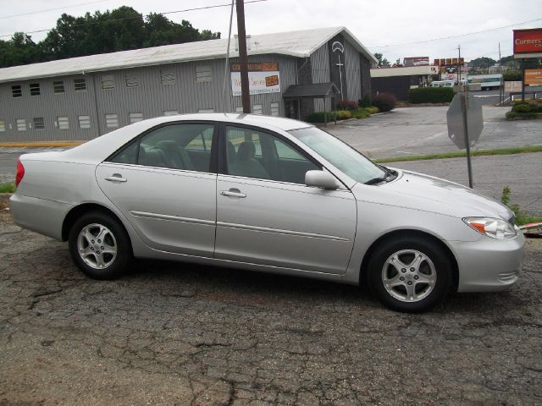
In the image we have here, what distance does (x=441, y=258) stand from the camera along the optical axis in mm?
4387

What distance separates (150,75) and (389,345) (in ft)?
109

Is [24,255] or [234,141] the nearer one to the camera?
[234,141]

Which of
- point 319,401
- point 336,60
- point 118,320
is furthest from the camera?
point 336,60

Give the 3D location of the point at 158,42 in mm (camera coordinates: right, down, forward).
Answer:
(-14703, -21028, 75812)

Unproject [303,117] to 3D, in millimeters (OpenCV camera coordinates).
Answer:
(2266, -5916, 40219)

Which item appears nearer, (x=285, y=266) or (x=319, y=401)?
(x=319, y=401)

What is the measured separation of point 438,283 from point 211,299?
186 centimetres

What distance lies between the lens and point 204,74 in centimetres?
3347

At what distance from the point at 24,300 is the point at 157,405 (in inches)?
89.2

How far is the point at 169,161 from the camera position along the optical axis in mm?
5188

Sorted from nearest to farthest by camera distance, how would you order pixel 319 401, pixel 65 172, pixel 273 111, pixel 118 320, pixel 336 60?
pixel 319 401, pixel 118 320, pixel 65 172, pixel 273 111, pixel 336 60

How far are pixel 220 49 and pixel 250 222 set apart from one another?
32.3 meters

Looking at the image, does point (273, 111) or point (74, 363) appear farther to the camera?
point (273, 111)

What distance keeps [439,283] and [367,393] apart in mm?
1393

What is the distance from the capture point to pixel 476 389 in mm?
3389

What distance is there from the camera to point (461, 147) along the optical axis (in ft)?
25.5

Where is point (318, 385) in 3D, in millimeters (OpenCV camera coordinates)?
(285, 1086, 3443)

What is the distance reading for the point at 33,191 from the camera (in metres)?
5.56

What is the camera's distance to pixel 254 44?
39875 millimetres

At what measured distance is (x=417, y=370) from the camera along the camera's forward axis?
3.63 m

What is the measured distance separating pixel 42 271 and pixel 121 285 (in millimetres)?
1018

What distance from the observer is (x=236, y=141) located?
5090mm
